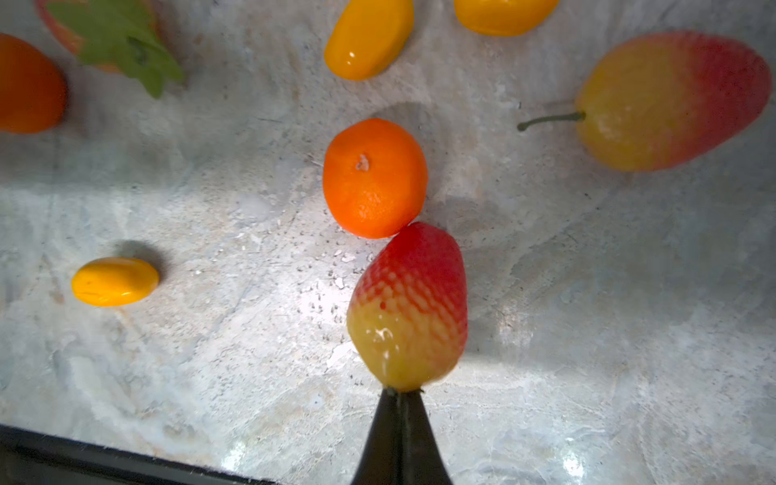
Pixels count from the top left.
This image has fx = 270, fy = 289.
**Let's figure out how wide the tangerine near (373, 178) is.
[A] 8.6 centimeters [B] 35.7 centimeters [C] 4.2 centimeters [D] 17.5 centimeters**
C

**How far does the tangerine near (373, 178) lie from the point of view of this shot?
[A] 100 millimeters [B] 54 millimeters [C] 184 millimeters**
A

